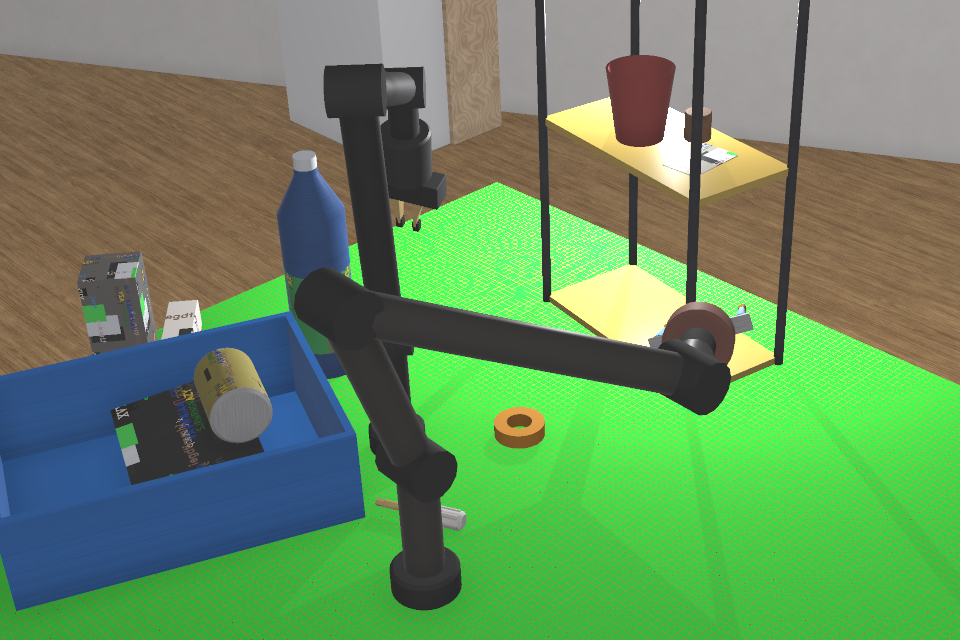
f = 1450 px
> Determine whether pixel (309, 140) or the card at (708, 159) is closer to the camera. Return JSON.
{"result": "card at (708, 159)"}
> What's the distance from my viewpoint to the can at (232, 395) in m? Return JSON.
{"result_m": 1.66}
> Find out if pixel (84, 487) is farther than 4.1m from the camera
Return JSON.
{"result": false}
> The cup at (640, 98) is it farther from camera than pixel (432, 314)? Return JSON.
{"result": true}
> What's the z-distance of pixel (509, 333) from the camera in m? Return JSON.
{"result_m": 1.39}
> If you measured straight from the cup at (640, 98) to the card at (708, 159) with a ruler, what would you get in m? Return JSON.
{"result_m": 0.11}
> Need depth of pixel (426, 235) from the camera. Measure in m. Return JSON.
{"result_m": 2.30}
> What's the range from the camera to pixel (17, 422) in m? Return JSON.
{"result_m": 1.80}
